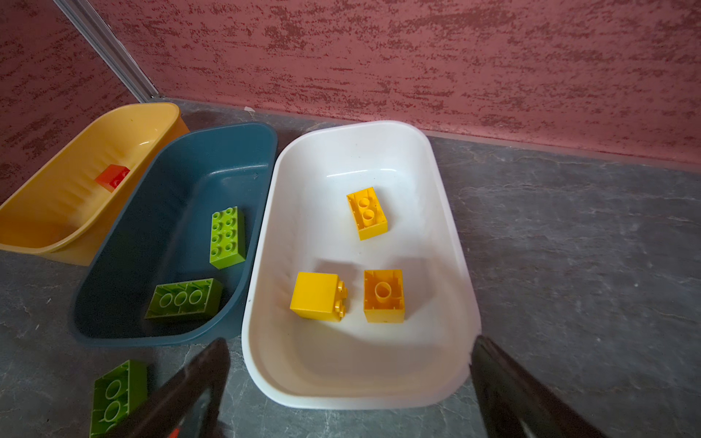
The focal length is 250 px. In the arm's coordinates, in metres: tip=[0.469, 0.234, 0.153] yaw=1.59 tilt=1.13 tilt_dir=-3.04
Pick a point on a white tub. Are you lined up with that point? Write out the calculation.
White tub: at (360, 376)
Where the gripper would land if lowered vertically: (372, 385)
Error right in the image ≈ -0.010 m
Error up in the image ≈ 0.006 m
Image right, in the arm's axes = (cos(yaw), sin(yaw)) = (cos(1.59), sin(1.59)) = (-0.019, 1.000)
Image up, in the arm's axes = (-sin(yaw), cos(yaw)) = (-1.000, -0.019)
Move = error right × image right + error up × image up = -0.010 × (-0.019, 1.000) + 0.006 × (-1.000, -0.019) = (-0.006, -0.010) m
Goal = tip + move = (0.469, 0.234) + (-0.006, -0.010) = (0.463, 0.224) m
Length of the move = √((-0.006)² + (-0.010)²) = 0.012 m
Lined up (within 0.02 m)? 0.012 < 0.02, so yes
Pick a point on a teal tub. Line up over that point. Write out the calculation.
Teal tub: at (170, 227)
Where the gripper would land if lowered vertically: (372, 385)
Error right in the image ≈ -0.242 m
Error up in the image ≈ 0.163 m
Image right, in the arm's axes = (cos(yaw), sin(yaw)) = (cos(1.59), sin(1.59)) = (-0.019, 1.000)
Image up, in the arm's axes = (-sin(yaw), cos(yaw)) = (-1.000, -0.019)
Move = error right × image right + error up × image up = -0.242 × (-0.019, 1.000) + 0.163 × (-1.000, -0.019) = (-0.158, -0.245) m
Goal = tip + move = (0.469, 0.234) + (-0.158, -0.245) = (0.311, -0.011) m
Length of the move = √((-0.158)² + (-0.245)²) = 0.292 m
Lined up already (within 0.02 m)? 0.292 ≥ 0.02, so no
